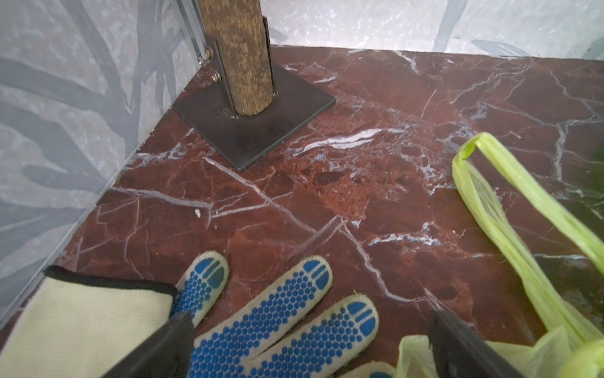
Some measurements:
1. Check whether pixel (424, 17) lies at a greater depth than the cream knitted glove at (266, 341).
yep
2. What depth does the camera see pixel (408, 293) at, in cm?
16.6 cm
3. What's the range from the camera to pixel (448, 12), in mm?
332 mm
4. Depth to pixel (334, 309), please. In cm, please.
15.7 cm
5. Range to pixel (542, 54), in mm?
341 mm
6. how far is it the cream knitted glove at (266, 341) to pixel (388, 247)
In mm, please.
106 mm
